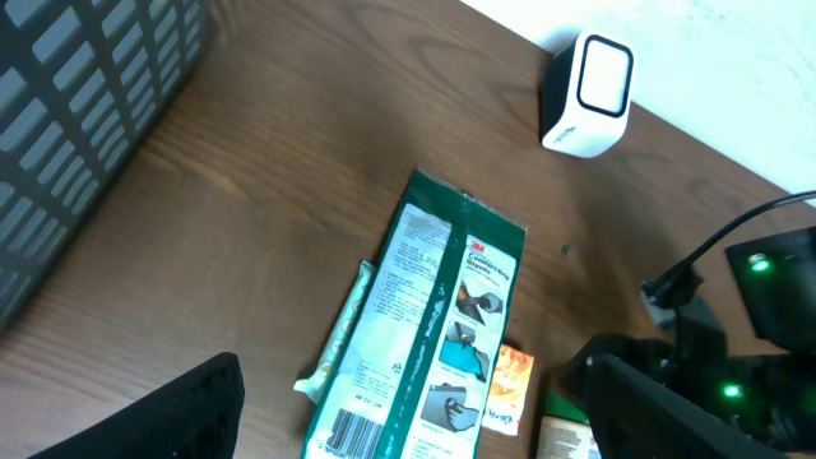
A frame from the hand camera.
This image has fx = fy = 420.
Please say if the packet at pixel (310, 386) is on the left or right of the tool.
left
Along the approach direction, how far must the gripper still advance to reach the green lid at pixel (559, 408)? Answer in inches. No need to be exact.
8
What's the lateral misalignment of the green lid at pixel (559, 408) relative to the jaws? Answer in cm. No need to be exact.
14 to the right
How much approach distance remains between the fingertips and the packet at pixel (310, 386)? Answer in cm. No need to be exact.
18
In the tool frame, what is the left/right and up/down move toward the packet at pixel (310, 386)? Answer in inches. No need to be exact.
3 to the left, 8 down
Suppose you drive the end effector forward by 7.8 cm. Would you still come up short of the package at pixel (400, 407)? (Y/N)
Y
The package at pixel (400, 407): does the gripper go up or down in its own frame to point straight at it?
down
